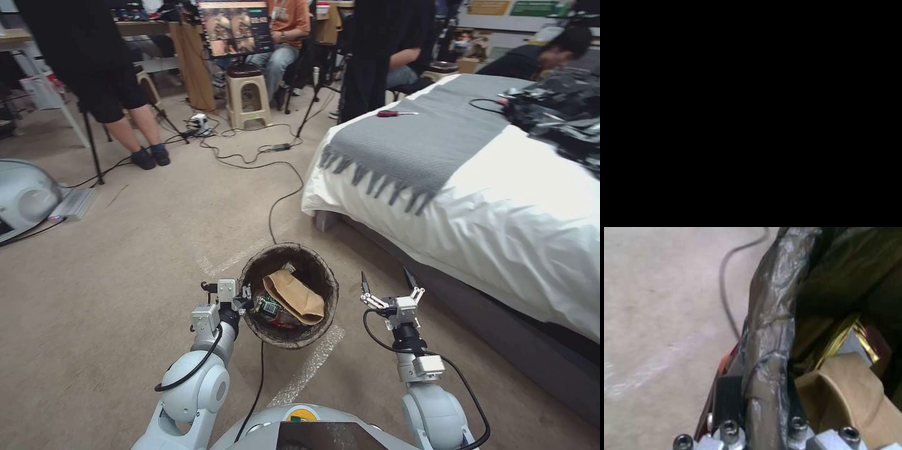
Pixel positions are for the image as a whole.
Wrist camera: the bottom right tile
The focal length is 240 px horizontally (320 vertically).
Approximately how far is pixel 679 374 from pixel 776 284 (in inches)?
16.88

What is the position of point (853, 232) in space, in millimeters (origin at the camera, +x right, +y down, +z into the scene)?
(66, -52, 169)

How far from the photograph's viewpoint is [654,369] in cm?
49.8

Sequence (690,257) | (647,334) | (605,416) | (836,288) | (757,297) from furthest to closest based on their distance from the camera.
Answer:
(690,257) → (647,334) → (605,416) → (836,288) → (757,297)

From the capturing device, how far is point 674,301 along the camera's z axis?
0.64 meters

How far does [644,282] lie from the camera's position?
651 millimetres

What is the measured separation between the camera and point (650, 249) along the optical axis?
2.452ft

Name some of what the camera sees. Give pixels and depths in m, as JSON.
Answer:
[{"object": "gold wrapper", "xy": [848, 338], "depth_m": 0.215}]

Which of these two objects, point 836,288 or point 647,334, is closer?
point 836,288

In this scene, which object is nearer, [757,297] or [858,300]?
[757,297]

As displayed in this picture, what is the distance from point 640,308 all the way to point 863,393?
558mm

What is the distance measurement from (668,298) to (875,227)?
0.56 meters

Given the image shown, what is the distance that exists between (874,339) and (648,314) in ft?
1.73

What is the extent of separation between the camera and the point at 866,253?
0.18 meters

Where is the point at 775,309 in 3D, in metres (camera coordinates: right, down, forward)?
(0.011, -0.010, 0.118)

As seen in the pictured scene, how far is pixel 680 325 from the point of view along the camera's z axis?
0.59 m

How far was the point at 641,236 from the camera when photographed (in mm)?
778

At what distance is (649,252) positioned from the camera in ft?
2.41
